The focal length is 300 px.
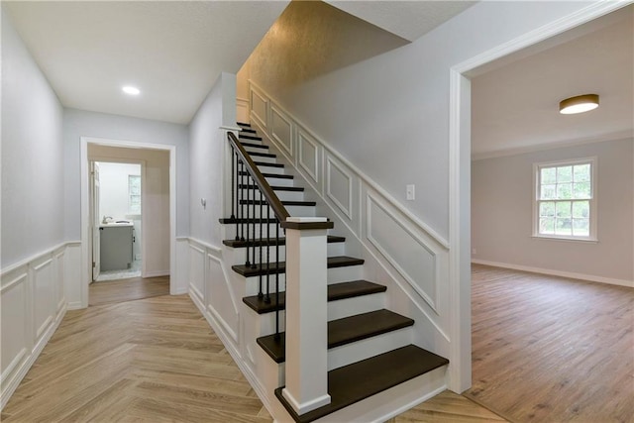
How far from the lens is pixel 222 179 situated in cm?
261

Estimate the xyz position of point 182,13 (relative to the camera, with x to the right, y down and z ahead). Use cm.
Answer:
(-86, -126, 188)

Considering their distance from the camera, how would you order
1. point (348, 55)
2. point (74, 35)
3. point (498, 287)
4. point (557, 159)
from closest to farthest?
1. point (74, 35)
2. point (348, 55)
3. point (498, 287)
4. point (557, 159)

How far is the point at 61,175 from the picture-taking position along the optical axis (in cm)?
335

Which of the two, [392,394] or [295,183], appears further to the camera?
[295,183]

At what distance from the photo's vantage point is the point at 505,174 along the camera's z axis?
6.21 meters

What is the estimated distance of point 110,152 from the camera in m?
4.72

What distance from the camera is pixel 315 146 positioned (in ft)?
10.7

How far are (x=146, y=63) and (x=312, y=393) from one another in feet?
9.07

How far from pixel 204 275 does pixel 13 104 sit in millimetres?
2033

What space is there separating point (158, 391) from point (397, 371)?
1.51 meters

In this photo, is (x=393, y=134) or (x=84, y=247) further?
(x=84, y=247)

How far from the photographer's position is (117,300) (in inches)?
148

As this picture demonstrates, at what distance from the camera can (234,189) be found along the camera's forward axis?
2674mm

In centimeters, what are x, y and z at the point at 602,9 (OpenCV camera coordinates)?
(126, -89, 130)

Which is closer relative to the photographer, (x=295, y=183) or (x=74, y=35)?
(x=74, y=35)

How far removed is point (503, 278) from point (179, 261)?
5303 mm

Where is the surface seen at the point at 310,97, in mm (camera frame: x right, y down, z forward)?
(-75, -1327, 3441)

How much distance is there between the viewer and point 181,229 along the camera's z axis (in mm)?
4125

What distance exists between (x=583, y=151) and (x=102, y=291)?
806 centimetres

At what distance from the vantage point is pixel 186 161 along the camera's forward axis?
4156 mm

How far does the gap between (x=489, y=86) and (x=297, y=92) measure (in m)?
2.19

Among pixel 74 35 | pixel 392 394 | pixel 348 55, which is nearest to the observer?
pixel 392 394
